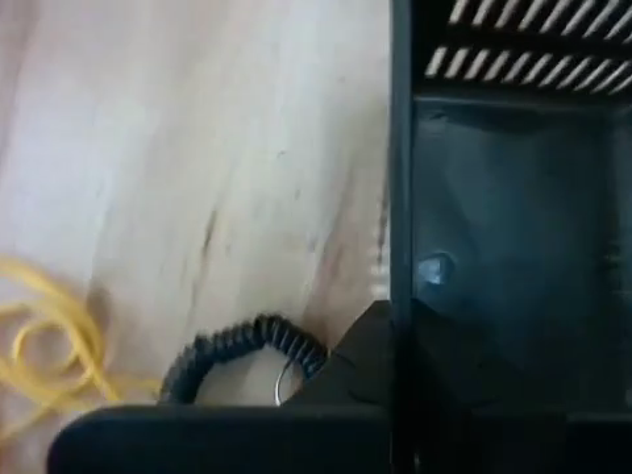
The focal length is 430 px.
Q1. Give me the depth of point (590, 174). I need it in centimeters.
A1. 14.2

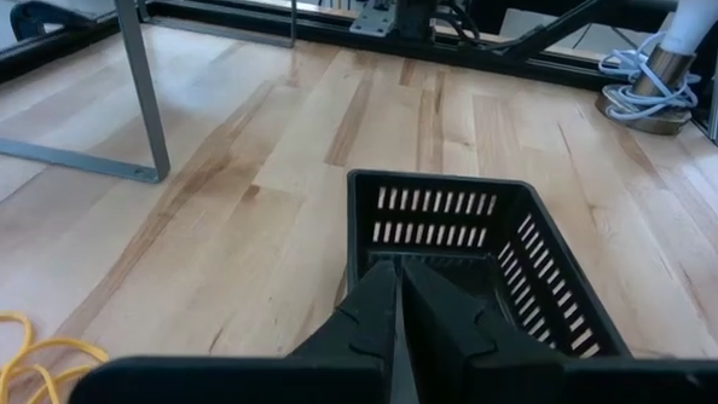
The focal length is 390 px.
Q2. Give me the depth of point (559, 213). I need it in centimeters.
A2. 30.0

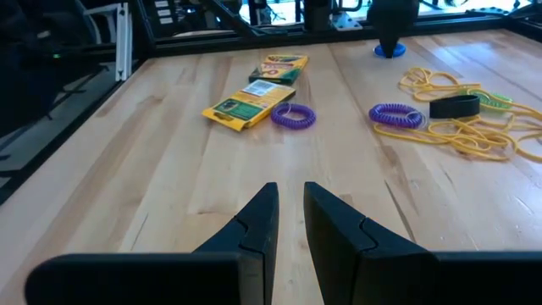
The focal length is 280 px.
Q3. Give me the depth of point (198, 169). I need it in centimeters.
A3. 28.3

